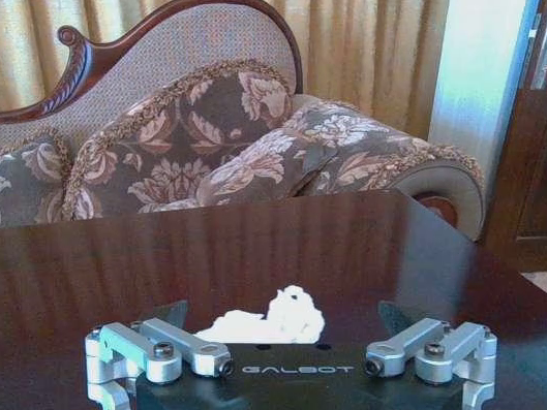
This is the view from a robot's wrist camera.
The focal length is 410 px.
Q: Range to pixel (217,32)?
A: 55.0 inches
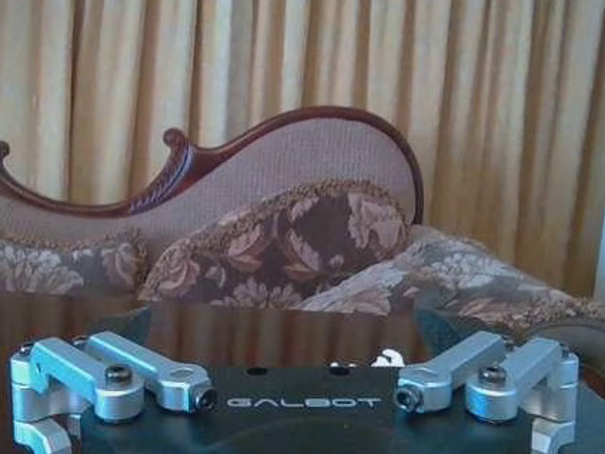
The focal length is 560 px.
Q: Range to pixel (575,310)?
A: 40.2 inches
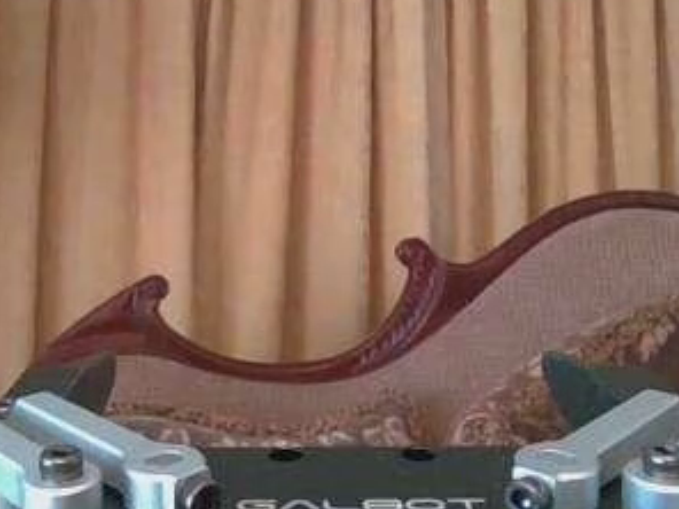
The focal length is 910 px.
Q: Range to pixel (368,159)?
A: 96.6 inches
